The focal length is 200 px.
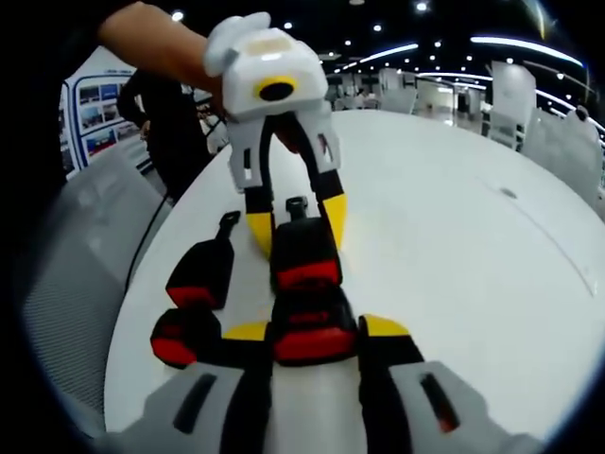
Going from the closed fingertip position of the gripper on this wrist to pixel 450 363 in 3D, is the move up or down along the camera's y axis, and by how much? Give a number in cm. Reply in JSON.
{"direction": "down", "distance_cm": 2.5}

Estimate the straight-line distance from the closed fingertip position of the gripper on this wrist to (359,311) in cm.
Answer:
3.3

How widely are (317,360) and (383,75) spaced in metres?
6.637

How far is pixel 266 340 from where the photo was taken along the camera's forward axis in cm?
8.2

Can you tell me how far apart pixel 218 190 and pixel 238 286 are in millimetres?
259

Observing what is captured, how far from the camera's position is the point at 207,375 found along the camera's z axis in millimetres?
50

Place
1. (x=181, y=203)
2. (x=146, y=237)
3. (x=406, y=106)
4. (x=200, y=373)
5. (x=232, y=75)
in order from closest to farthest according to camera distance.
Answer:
(x=200, y=373), (x=232, y=75), (x=146, y=237), (x=181, y=203), (x=406, y=106)

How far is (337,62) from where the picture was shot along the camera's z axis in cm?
445.5

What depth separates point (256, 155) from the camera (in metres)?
0.150

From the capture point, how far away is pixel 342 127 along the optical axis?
72.1 cm

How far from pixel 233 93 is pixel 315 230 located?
123 mm

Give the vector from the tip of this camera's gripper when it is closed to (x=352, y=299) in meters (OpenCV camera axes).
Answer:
(0.028, -0.010, 0.016)

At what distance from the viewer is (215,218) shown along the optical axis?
271 millimetres

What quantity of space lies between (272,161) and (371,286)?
0.388 meters

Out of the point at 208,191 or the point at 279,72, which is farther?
the point at 208,191

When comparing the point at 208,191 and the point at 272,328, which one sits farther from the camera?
the point at 208,191

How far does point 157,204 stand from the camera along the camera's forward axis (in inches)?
12.38

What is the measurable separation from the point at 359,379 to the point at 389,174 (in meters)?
0.301

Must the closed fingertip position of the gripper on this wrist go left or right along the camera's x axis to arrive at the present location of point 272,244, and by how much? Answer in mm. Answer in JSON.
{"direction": "left", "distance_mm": 35}

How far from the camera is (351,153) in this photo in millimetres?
417

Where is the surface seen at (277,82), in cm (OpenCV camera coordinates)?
(-2.0, -9.2, 9.8)

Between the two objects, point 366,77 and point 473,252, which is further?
point 366,77

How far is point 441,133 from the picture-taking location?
22.67 inches

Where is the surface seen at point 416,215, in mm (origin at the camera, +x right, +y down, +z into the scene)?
(125, -19, 210)

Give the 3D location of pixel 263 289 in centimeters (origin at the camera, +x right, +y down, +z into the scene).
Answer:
(-3.9, 4.9, 16.0)

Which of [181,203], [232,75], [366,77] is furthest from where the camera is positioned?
[366,77]

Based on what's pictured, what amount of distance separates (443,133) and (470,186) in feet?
1.677
